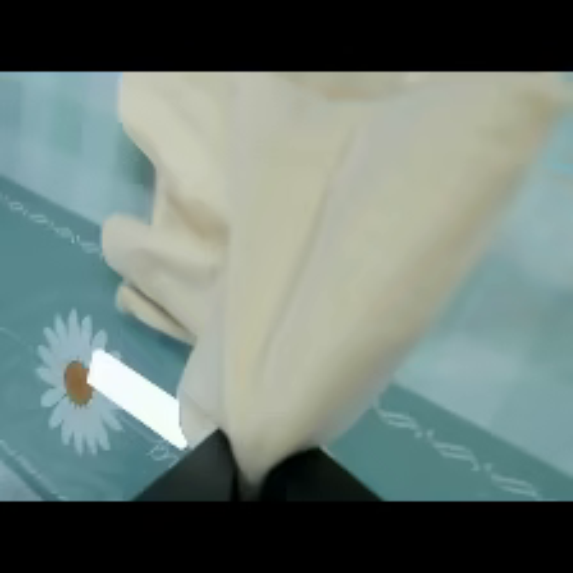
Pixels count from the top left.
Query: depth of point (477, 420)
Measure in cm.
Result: 31.5 cm
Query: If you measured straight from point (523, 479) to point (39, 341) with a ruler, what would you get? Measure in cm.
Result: 42.2 cm
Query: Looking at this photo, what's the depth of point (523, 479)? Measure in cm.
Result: 30.8 cm
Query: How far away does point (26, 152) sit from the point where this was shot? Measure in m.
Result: 0.523 m
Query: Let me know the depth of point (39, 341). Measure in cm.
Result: 55.0 cm
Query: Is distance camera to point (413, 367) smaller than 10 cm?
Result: no
